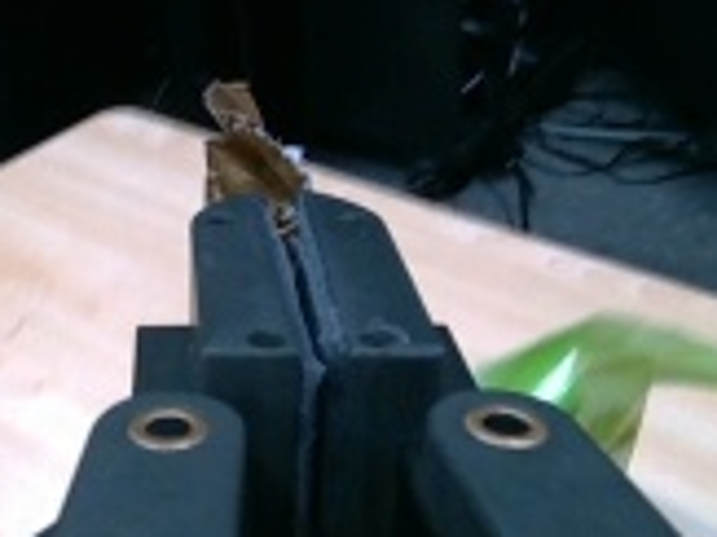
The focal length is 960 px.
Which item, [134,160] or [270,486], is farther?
[134,160]

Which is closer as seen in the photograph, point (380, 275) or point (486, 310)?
point (380, 275)

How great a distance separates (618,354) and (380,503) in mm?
139

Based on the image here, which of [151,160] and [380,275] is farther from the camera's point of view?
[151,160]

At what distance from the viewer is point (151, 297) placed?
52.0cm

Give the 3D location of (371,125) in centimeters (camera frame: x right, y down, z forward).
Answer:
(1.9, -27.8, 187.0)

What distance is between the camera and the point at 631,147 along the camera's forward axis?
195.5 cm

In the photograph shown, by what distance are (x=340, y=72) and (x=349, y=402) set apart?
1.798 m

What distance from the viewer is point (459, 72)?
175.1 cm

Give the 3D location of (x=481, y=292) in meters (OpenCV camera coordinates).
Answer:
(0.062, 0.012, 0.521)

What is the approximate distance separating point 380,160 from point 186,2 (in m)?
0.570

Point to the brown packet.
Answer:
(252, 151)

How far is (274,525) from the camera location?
0.083 meters

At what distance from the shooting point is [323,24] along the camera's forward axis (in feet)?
5.865

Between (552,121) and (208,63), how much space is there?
31.68 inches

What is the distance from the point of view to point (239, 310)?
85mm

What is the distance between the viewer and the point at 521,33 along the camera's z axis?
1955 mm

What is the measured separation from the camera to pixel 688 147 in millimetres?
1905
